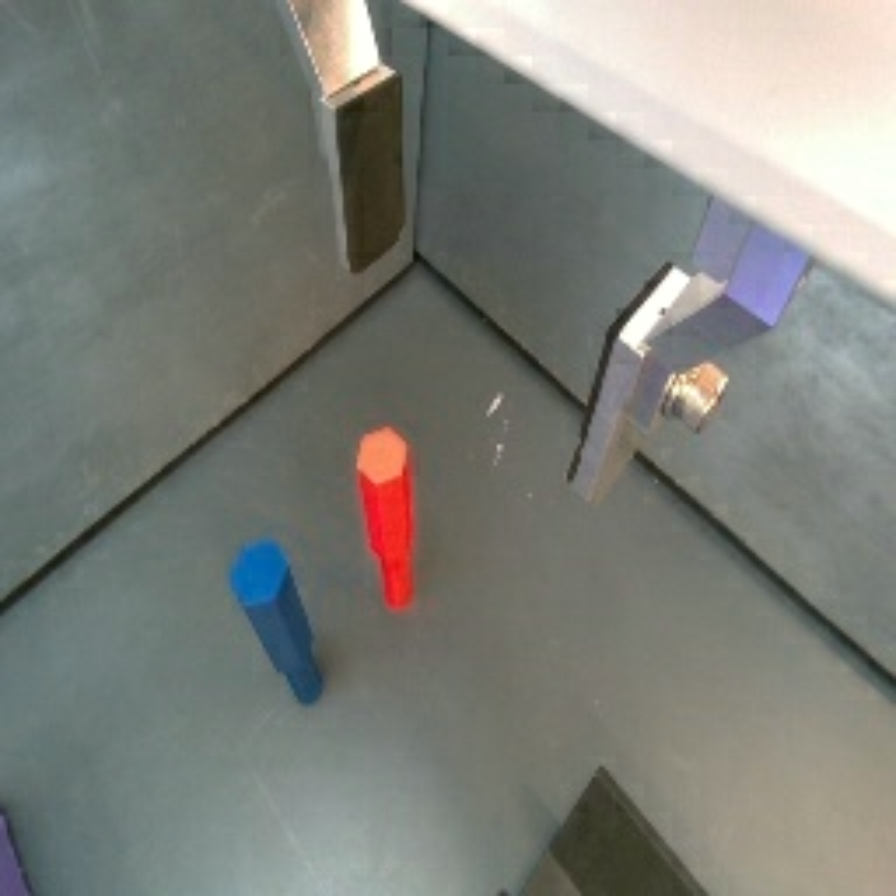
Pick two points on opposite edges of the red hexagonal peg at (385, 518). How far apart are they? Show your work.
Physical size ≈ 2.1 cm
Opposite edges: (365, 518), (411, 518)
Apparent size = 411 − 365 = 46 px
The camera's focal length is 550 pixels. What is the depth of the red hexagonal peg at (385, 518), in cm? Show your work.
Depth = focal length × physical size ÷ apparent size = 550 × 2.1 ÷ 46 = 25.1 cm
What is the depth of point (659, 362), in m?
0.103
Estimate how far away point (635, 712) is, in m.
0.283
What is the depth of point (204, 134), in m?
0.350
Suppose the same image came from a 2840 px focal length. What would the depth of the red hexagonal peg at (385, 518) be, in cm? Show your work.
Depth = focal length × physical size ÷ apparent size = 2840 × 2.1 ÷ 46 = 129.7 cm
